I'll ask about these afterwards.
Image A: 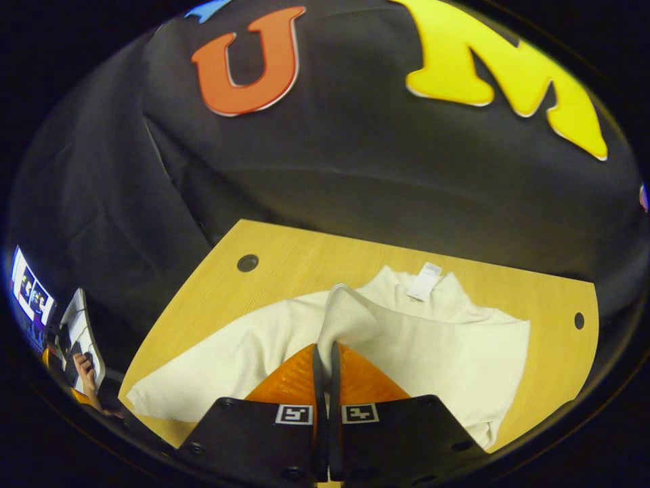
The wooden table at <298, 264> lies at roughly 45.9 centimeters from the camera.
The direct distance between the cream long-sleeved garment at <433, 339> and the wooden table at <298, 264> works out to 31.4 centimeters.
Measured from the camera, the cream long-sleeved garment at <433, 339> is 28.6 centimeters away.
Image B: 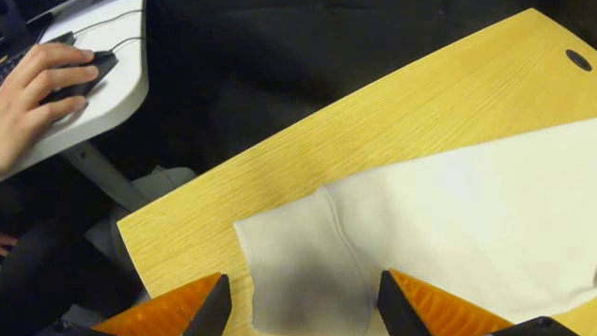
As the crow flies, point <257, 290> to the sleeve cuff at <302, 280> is 2.8 centimeters.
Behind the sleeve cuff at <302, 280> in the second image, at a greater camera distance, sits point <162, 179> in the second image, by 85.8 centimeters.
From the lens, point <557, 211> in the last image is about 17.0 centimeters away.
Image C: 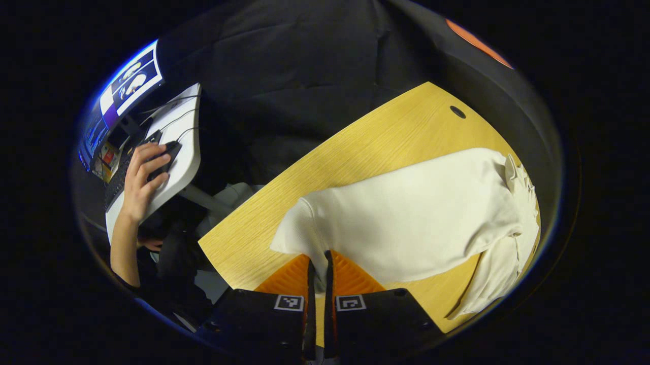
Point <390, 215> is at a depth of 17.3 centimeters.
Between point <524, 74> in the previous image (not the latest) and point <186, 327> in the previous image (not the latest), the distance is 39.7 centimeters.
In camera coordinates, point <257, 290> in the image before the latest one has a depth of 16.5 centimeters.
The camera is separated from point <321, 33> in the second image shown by 62.5 centimeters.
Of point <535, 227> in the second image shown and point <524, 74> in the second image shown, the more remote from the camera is point <524, 74> in the second image shown.
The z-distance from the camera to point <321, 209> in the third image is 16.6 centimeters.
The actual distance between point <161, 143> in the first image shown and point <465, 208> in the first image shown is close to 89.3 centimeters.
